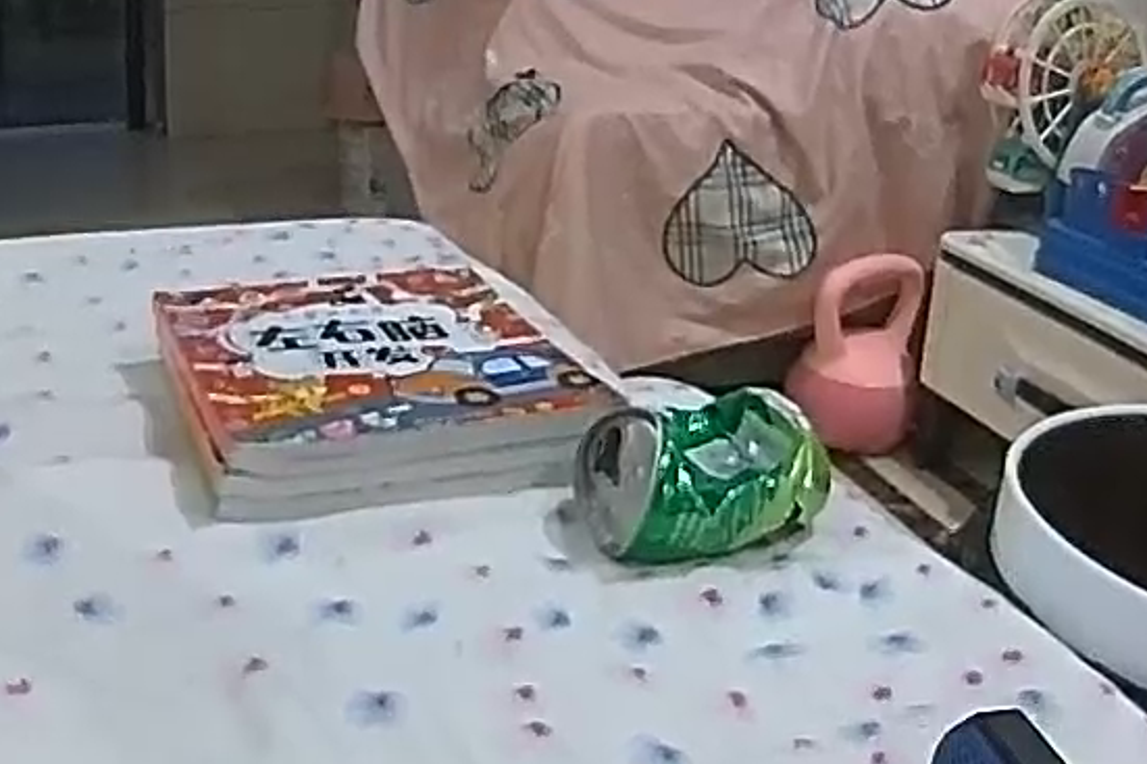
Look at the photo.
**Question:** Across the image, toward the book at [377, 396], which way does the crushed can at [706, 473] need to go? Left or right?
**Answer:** left

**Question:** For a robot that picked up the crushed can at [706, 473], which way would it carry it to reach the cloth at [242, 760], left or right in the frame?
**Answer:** left

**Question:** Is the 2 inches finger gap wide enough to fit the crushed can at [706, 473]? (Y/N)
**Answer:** N

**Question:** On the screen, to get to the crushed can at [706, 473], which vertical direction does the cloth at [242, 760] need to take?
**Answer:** up

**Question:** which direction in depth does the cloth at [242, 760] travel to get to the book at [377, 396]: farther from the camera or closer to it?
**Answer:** farther

